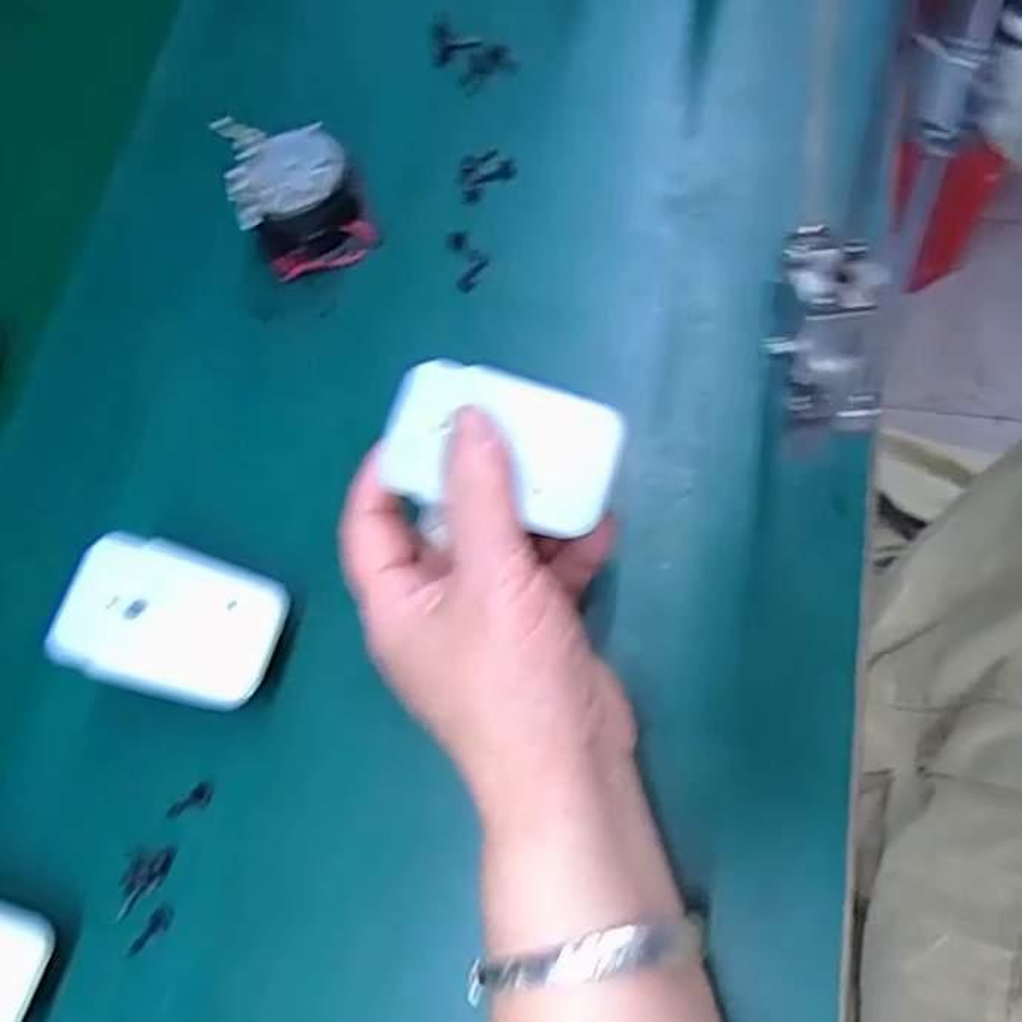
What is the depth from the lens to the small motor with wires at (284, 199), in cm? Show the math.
Edges: (228, 116), (291, 282)
True span parallel to the image plane: about 7.6 cm
Span in pixels = sqrt((291 - 228)^2 + (282 - 116)^2) = 178 px
Focal length: about 900 px
Distance = focal length * true span / span in pixels = 900 * 7.6 / 178 = 38.4 cm
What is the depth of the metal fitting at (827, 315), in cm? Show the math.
Edges: (827, 226), (811, 426)
True span parallel to the image plane: about 5.3 cm
Span in pixels = sqrt((827 - 811)^2 + (426 - 226)^2) = 201 px
Distance = focal length * true span / span in pixels = 900 * 5.3 / 201 = 23.7 cm
